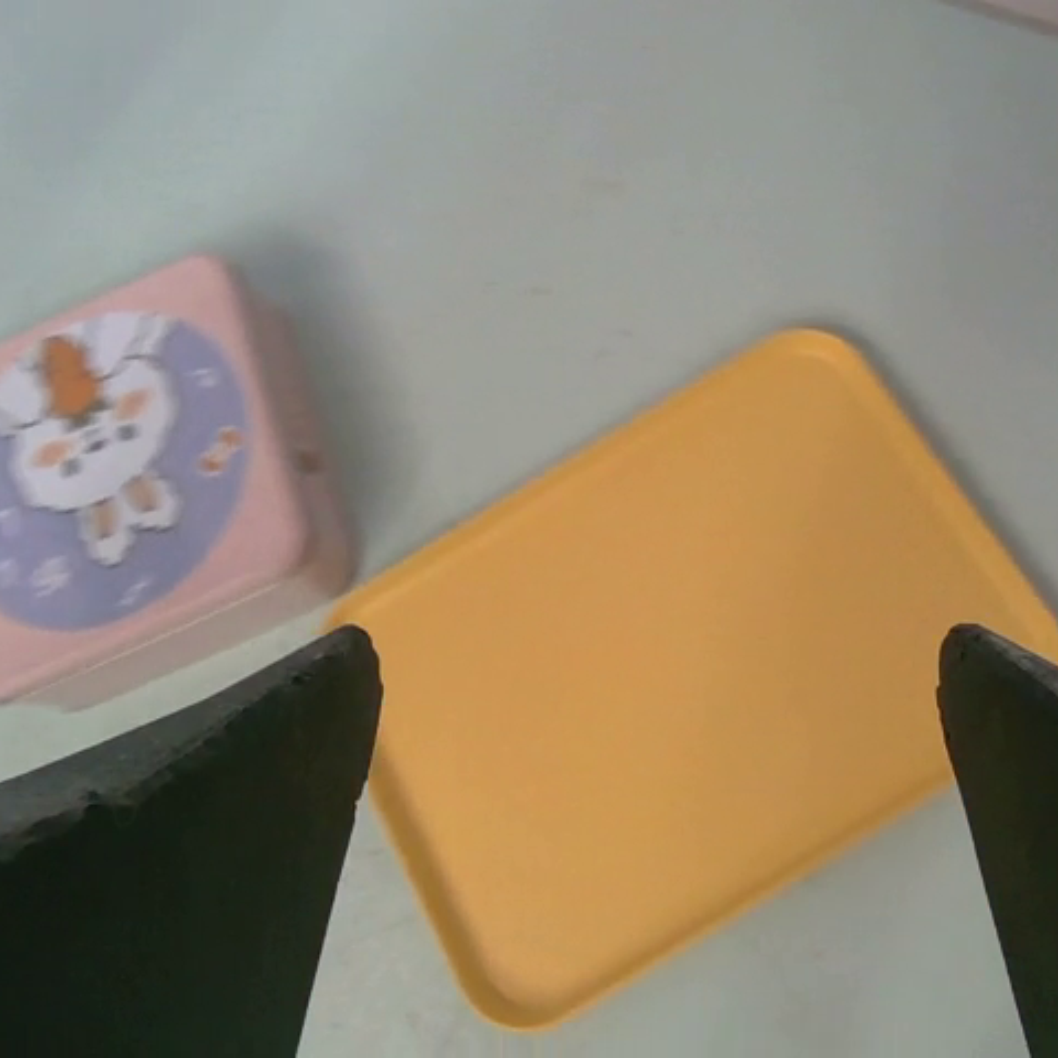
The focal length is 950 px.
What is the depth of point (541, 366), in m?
0.50
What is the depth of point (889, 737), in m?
0.42
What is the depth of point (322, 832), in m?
0.12
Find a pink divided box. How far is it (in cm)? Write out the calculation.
Position in the image: (133, 505)
Edge pixels: (46, 324), (190, 660)
Apparent span = sqrt((190 - 46)^2 + (660 - 324)^2) = 366 px
True span ≈ 19.0 cm
Distance = focal length * true span / apparent span = 950 * 19.0 / 366 = 49.3 cm
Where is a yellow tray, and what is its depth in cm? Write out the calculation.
Position in the image: (660, 633)
Edge pixels: (398, 843), (963, 496)
Apparent span = sqrt((963 - 398)^2 + (843 - 496)^2) = 663 px
True span ≈ 31.0 cm
Distance = focal length * true span / apparent span = 950 * 31.0 / 663 = 44.4 cm
